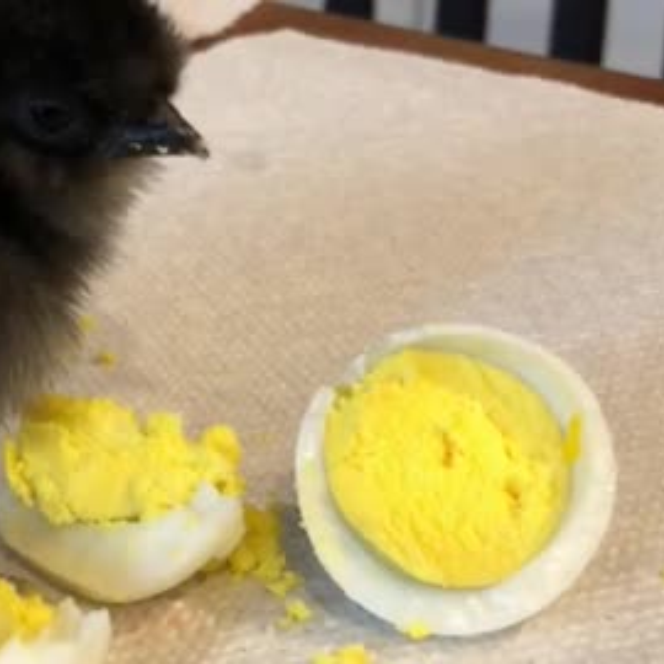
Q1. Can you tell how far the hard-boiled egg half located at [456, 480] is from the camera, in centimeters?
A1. 35.9 cm.

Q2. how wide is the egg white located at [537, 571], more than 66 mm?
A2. No.

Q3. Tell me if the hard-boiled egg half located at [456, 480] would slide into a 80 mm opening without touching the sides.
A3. Yes.

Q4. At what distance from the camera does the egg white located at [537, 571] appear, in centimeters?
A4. 35.7 cm.

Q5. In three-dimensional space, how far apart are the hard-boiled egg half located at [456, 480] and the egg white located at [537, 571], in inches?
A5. 0.6 in.

